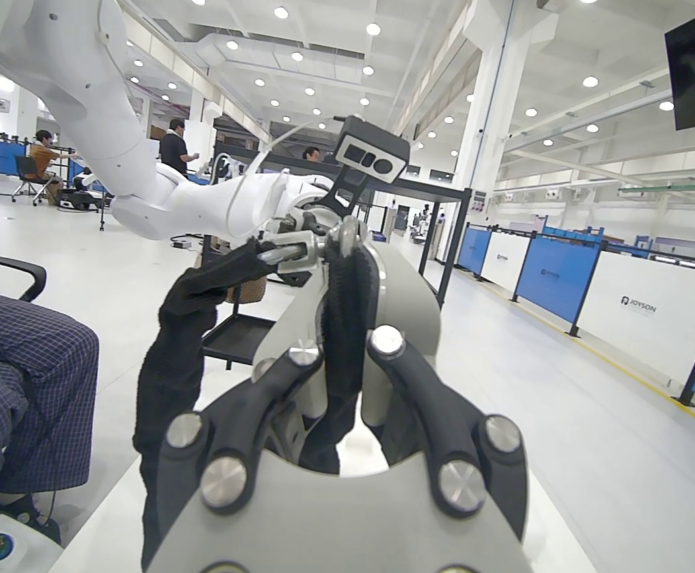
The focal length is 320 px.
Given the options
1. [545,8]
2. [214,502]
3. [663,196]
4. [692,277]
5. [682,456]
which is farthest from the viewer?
[663,196]

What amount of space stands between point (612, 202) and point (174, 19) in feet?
26.563

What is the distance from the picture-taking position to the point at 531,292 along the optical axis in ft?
14.201

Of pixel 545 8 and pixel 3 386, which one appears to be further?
pixel 545 8

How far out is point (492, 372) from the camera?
227.3 centimetres

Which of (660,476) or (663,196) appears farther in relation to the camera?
(663,196)

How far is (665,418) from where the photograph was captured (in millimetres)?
2179

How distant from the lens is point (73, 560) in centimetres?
28.3

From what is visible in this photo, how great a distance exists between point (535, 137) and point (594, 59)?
155.0cm

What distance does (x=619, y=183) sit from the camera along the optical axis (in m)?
5.039

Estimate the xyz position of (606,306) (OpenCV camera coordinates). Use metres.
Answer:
(2.757, 0.235, 3.280)

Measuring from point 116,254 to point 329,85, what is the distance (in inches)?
235.07

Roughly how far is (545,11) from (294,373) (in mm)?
5730

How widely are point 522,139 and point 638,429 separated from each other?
591.4 centimetres

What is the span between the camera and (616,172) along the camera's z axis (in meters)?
5.155

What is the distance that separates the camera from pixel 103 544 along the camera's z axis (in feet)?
0.994

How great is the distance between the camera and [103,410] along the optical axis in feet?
3.468

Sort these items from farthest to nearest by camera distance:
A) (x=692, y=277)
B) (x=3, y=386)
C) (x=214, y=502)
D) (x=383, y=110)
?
(x=383, y=110), (x=692, y=277), (x=3, y=386), (x=214, y=502)

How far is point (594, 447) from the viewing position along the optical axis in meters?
1.689

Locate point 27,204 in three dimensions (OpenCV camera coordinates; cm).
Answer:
(-295.2, -74.1, 274.7)

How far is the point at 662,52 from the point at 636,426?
16.804ft

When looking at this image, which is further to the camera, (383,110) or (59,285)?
(383,110)

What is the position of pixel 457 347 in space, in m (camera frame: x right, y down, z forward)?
(0.852, 0.494, 2.557)
